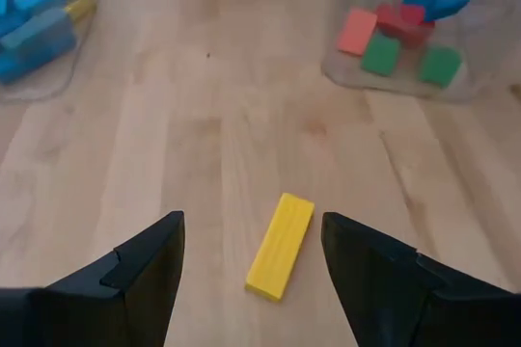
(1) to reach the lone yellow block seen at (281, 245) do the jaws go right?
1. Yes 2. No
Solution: 1
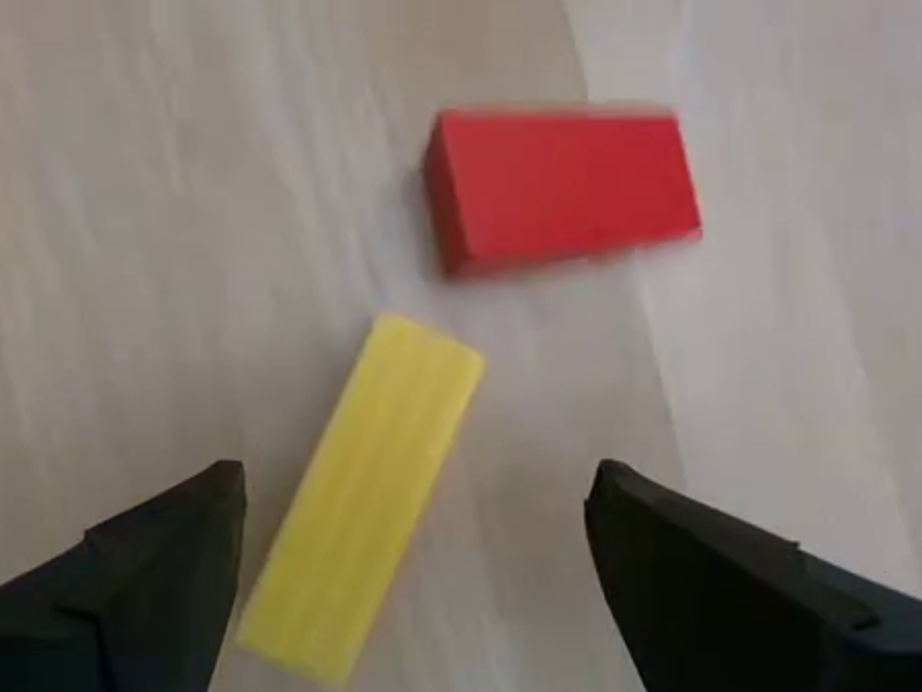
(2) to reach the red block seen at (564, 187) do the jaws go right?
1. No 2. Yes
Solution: 2
